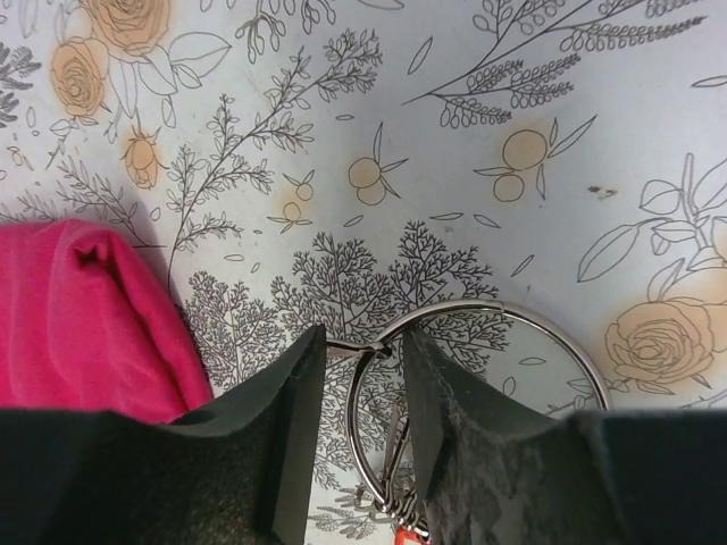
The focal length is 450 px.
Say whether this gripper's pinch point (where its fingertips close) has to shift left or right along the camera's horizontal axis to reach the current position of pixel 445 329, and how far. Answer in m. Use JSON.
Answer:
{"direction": "right", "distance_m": 0.027}

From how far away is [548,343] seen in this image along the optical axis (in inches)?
5.37

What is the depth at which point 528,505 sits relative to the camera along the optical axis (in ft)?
0.137

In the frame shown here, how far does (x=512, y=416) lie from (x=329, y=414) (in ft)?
0.380

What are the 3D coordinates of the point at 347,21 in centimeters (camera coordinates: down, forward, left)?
(-7.4, 12.7, 0.6)

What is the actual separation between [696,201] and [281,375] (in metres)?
0.110

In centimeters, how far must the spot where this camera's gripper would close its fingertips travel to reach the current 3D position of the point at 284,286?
3.7

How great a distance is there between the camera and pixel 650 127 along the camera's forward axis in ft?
0.358

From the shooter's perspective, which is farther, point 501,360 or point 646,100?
point 501,360

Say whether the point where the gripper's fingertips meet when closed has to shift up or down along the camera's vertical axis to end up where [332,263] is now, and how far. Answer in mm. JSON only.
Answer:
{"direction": "up", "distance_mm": 23}

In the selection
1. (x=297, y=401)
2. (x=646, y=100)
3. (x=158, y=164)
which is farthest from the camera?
(x=158, y=164)

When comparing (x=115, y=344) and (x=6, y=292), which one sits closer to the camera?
(x=115, y=344)

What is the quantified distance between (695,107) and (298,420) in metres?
0.115

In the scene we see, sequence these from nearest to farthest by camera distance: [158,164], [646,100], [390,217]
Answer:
[646,100] < [390,217] < [158,164]

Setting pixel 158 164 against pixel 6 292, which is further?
pixel 6 292

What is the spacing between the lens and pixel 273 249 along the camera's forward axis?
162 mm

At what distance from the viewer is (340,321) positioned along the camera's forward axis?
0.162m

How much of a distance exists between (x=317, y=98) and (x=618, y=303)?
0.108m

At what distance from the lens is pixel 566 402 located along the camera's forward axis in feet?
0.461

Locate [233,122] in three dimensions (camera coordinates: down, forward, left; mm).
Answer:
(-53, 151, 46)

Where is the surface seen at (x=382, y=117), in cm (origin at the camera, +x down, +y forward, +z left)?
(-4.8, 13.2, -0.4)

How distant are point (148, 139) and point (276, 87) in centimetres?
6.0

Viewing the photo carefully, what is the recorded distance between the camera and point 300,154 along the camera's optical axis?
0.146 meters

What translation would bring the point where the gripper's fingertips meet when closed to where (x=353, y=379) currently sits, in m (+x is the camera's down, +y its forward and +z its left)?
(0.020, 0.017, 0.004)

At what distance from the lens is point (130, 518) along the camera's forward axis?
0.110ft

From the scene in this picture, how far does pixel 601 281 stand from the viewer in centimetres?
12.5
